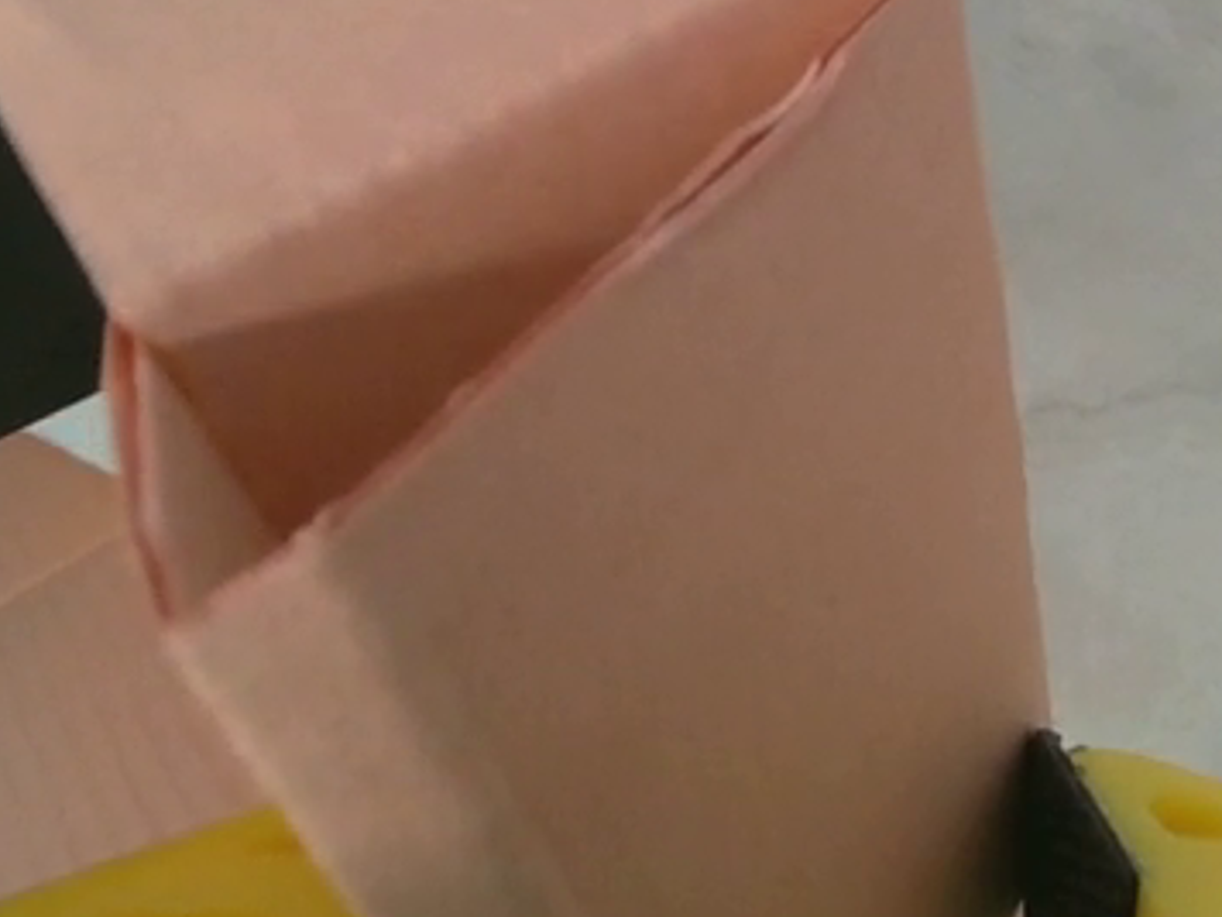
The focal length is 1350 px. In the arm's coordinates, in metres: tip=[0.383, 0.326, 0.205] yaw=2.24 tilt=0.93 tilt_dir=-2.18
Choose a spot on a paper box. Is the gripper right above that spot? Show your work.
Paper box: pixel (502, 170)
Spot straight below the gripper: (757, 822)
Offset right in the image ≈ 0.008 m (as if seen from straight overhead; perspective puts the point's pixel left of the landing spot)
Offset up in the image ≈ 0.024 m
Image right, in the arm's axes = (cos(yaw), sin(yaw)) = (cos(2.24), sin(2.24)) = (-0.620, 0.784)
Image up, in the arm's axes = (-sin(yaw), cos(yaw)) = (-0.784, -0.620)
Move = offset right × image right + offset up × image up = 0.008 × (-0.620, 0.784) + 0.024 × (-0.784, -0.620) = (-0.024, -0.009) m
New position = tip + move = (0.383, 0.326) + (-0.024, -0.009) = (0.359, 0.317) m
Distance to move = √((-0.024)² + (-0.009)²) = 0.026 m
Lined up (within 0.02 m)? 0.026 ≥ 0.02, so no
